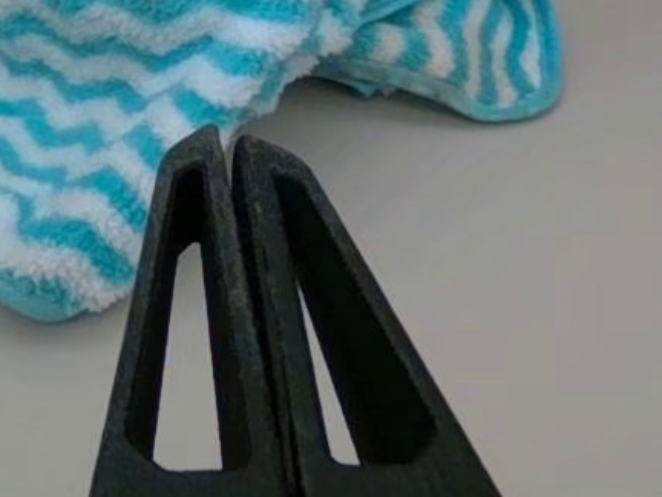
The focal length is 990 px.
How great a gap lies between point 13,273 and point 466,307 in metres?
0.130

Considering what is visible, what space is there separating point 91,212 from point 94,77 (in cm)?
5.1

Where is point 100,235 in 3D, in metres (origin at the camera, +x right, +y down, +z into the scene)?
(-0.061, -0.003, 0.252)

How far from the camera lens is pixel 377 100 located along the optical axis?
352mm

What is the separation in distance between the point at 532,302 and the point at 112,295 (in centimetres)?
12.3

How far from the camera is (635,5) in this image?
403 mm

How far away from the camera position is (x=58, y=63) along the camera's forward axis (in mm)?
290

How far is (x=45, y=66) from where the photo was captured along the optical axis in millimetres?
294

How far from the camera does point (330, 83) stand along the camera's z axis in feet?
1.171

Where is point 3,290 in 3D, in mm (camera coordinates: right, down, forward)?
(-88, 12, 255)

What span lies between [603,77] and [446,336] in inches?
5.34

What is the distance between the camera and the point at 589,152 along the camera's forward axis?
0.345 meters

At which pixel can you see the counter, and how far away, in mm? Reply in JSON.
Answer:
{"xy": [561, 382], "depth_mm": 285}

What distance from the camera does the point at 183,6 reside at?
0.263 meters

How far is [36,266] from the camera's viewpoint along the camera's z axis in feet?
0.827
